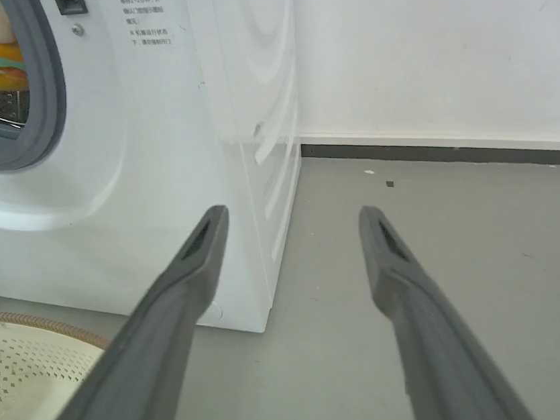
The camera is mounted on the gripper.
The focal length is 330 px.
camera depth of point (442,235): 65.6cm
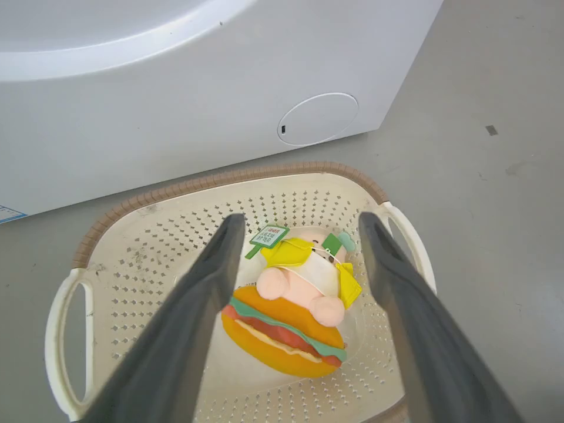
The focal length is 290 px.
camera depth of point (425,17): 25.6cm
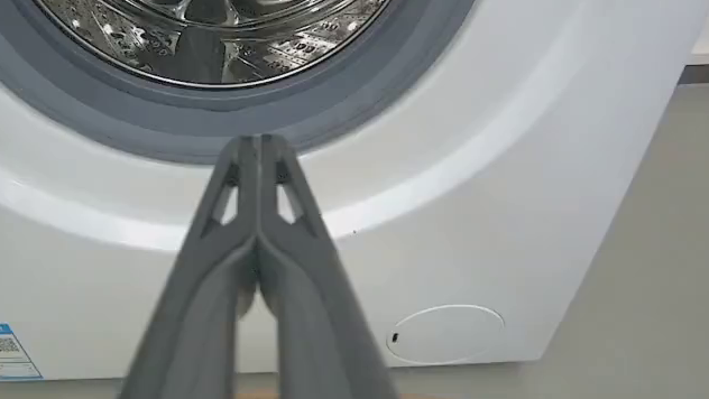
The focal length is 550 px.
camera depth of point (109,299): 47.7cm
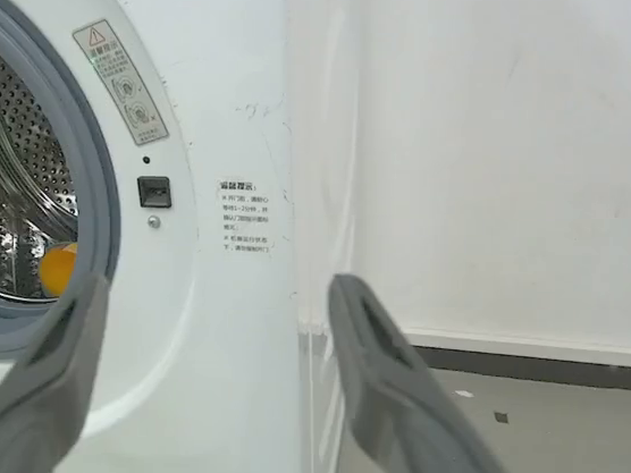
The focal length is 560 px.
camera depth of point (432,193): 86.2cm
